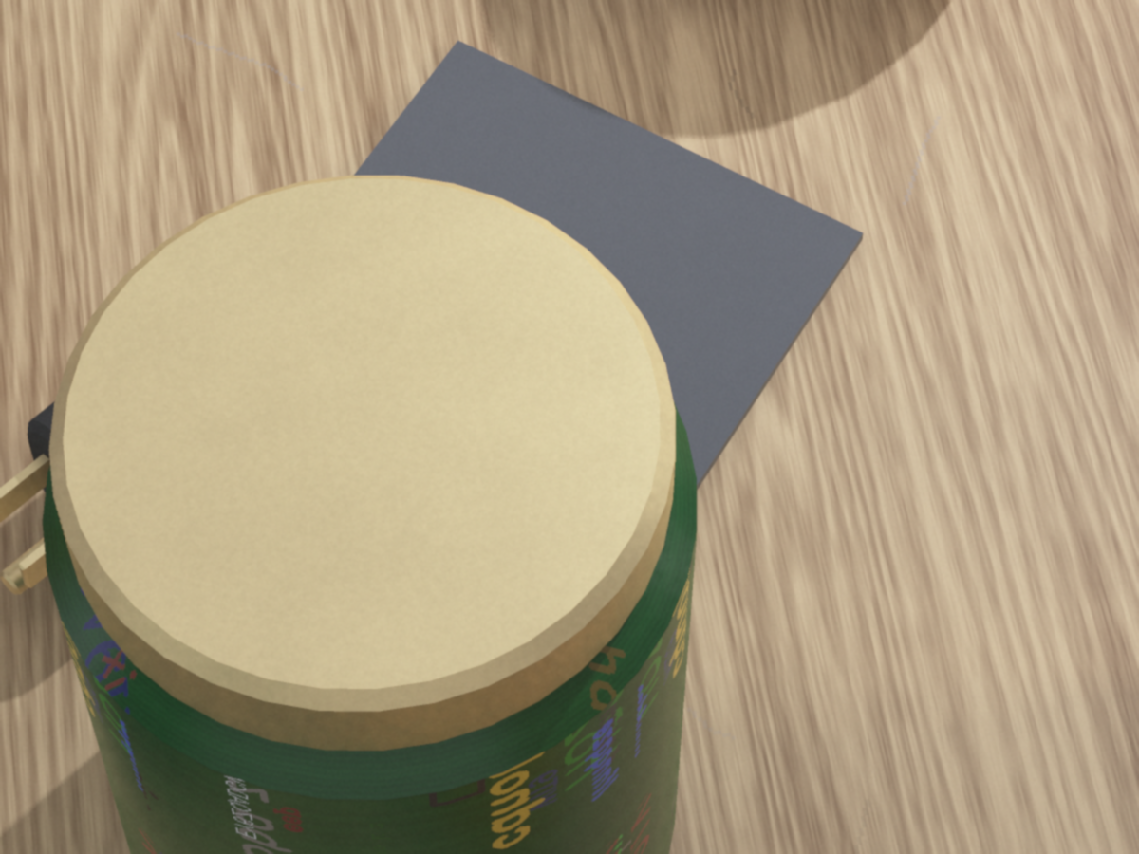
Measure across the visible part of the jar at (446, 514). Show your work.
Physical span ≈ 8.5 cm
Endpoints: (43, 514), (697, 514)
Apparent span = 697 - 43 = 654 px
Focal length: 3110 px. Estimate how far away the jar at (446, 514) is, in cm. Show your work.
Depth = focal length · physical span / apparent span = 3110 · 8.5 / 654 = 40.4 cm
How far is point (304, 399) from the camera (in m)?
0.39
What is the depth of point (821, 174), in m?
0.56
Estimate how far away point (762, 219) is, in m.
0.55
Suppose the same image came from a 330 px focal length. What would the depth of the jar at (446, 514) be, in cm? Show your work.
Depth = focal length · physical span / apparent span = 330 · 8.5 / 654 = 4.3 cm
